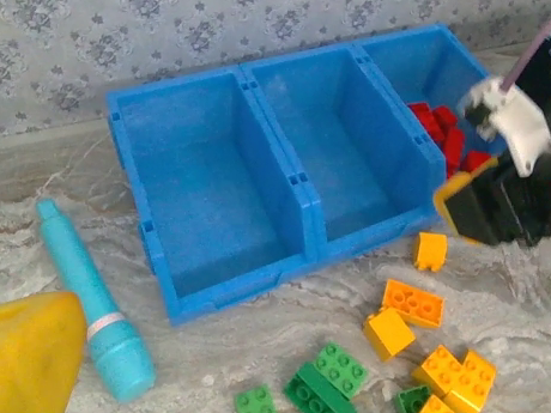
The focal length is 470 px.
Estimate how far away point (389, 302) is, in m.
0.502
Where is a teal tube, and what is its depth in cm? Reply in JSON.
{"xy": [119, 353], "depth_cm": 40.8}
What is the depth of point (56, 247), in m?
0.476
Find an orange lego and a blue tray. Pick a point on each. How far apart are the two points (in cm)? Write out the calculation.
Orange lego: at (419, 307), depth ≈ 50.1 cm
Blue tray: at (278, 168), depth ≈ 48.6 cm
Difference in the image plane ≈ 21.2 cm
Depth difference = 50.1 - 48.6 = 1.5 cm
Total distance = √(difference in the image plane² + depth difference²) = √(21.2² + 1.5²) = 21.3 cm
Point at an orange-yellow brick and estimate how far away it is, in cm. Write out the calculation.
Location: (430, 249)
Edges: (427, 269), (433, 233)
Span in pixels = √((433 - 427)² + (269 - 233)²) = 36 px
Physical span ≈ 4.1 cm
Depth = focal length × physical span / span in pixels = 470 × 4.1 / 36 = 53.5 cm
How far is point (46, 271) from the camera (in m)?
0.487
